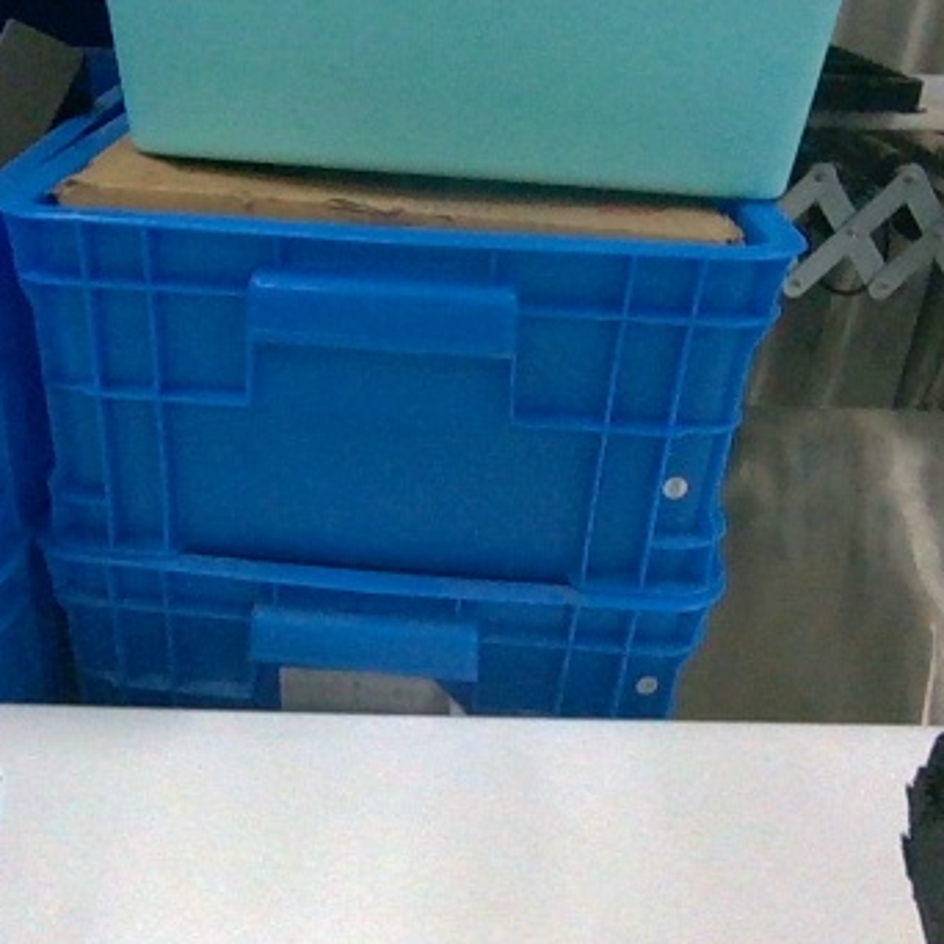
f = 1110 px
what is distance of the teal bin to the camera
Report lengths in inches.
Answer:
~18.1 in
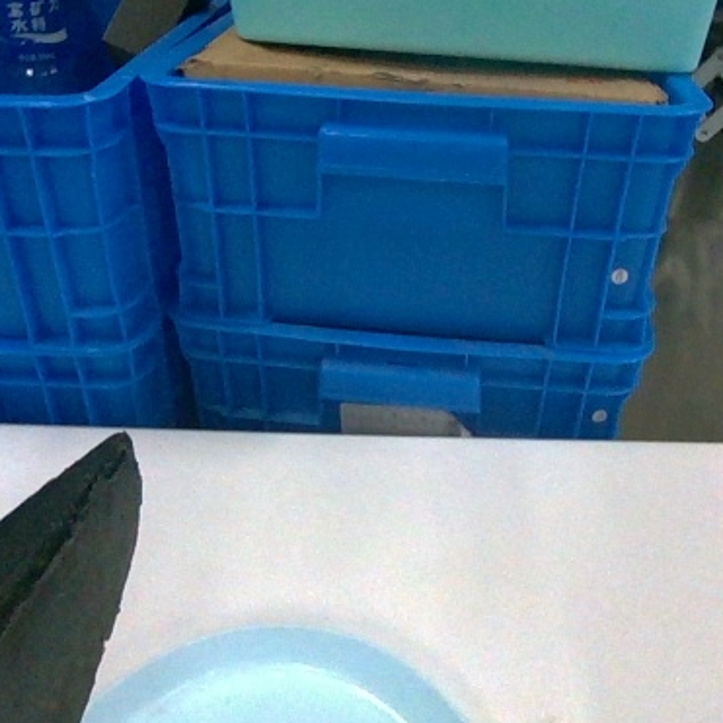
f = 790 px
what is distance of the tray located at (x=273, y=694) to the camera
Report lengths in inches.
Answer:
~13.5 in
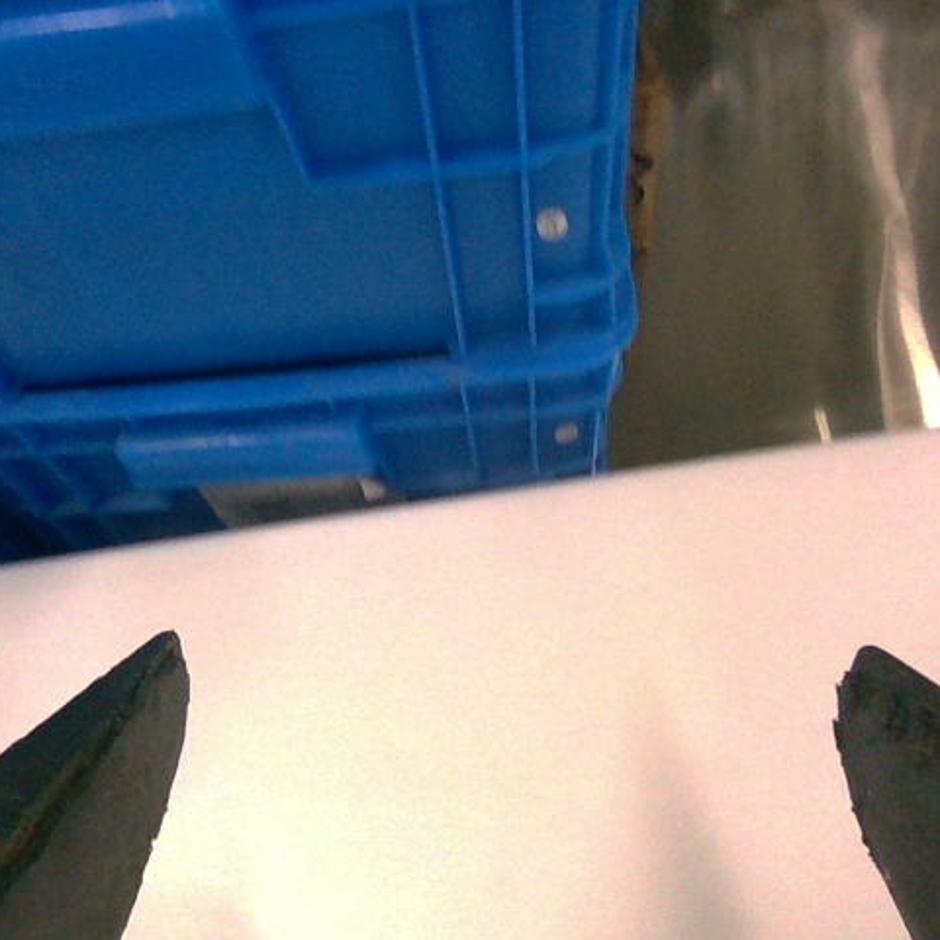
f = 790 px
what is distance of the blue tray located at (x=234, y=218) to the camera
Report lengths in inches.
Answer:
~9.9 in
